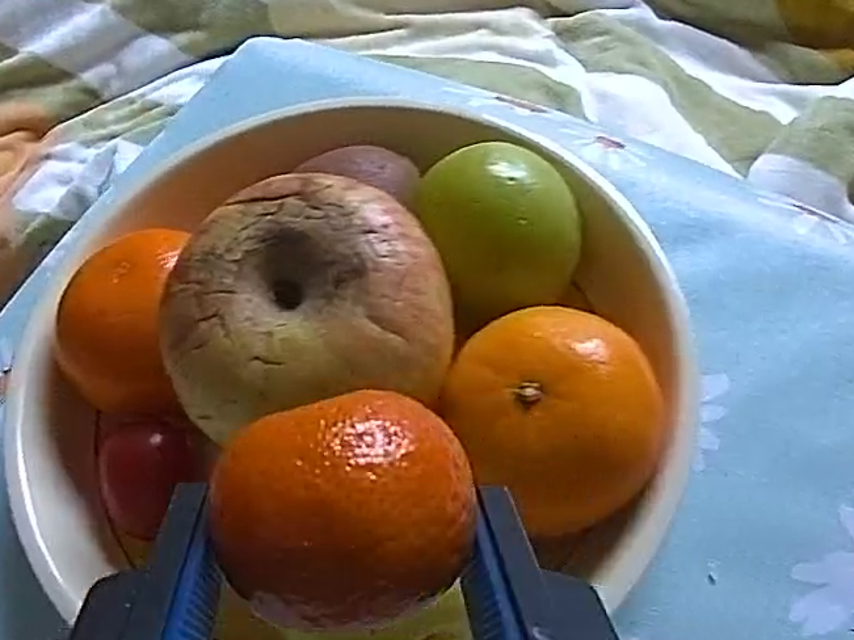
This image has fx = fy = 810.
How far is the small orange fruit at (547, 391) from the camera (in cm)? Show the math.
True span ≈ 5.4 cm
Opposite edges: (508, 313), (608, 513)
Apparent span = sqrt((608 - 508)^2 + (513 - 313)^2) = 224 px
Distance = focal length * true span / apparent span = 810 * 5.4 / 224 = 19.5 cm
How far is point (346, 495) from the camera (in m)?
0.098
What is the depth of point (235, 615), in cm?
21.1
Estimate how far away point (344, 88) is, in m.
0.329
